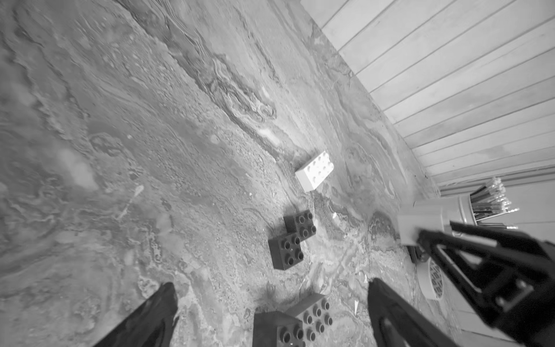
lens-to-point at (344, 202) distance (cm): 33.5
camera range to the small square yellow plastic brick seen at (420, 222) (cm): 19.6
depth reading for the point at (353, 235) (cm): 32.8
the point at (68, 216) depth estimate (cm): 13.3
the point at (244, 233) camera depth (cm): 20.9
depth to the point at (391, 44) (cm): 42.6
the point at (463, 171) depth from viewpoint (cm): 67.0
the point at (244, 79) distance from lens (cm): 25.9
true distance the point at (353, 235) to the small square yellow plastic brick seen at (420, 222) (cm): 14.1
